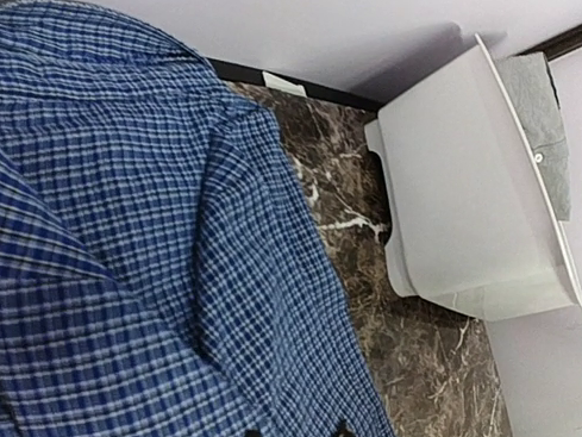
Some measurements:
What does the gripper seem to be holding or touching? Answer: Blue checked cloth, it seems
Where along the depth axis is the checked cloth @ (157, 298), counting from the camera? Answer: It's 0.184m away.
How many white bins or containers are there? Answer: One
Tell me by how much the surface at (157, 193) is farther from the camera than the surface at (225, 436). Answer: Approximately 0.043m.
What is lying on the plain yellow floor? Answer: The floor is brown and marbled, not yellow
